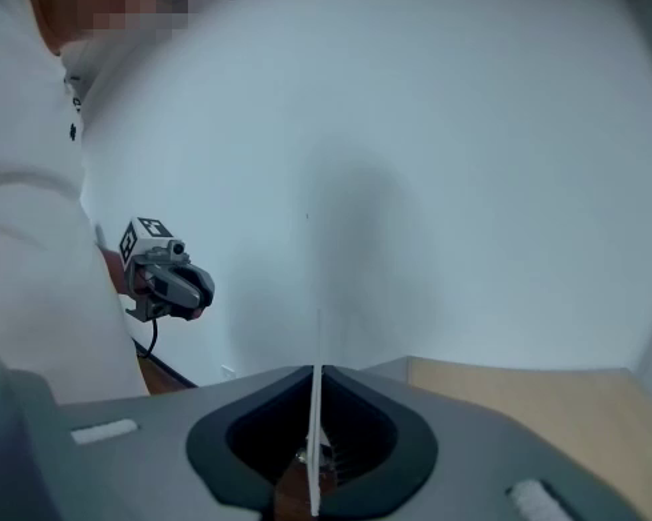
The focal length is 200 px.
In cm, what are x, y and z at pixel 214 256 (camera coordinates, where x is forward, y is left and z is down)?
(74.7, 45.2, -1.9)

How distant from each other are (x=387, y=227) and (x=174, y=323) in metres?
1.233

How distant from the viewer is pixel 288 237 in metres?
0.610

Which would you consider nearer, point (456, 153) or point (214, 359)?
point (456, 153)

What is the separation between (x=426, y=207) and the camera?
0.463m

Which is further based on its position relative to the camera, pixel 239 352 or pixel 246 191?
pixel 239 352

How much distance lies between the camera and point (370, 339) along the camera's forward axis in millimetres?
572

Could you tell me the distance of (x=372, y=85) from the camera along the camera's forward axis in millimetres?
445

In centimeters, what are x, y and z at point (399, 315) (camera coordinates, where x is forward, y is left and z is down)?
(53.0, -20.4, 15.0)

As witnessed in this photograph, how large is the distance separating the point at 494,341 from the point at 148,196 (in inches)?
65.62

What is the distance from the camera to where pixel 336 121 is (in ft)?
1.636

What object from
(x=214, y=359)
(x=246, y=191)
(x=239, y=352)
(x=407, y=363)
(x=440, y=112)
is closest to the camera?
(x=440, y=112)

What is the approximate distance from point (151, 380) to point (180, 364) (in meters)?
0.484

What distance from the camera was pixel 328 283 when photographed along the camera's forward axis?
588mm

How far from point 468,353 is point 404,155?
1.848 ft

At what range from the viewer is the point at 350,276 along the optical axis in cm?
56.2

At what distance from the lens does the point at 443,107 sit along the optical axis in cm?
39.8
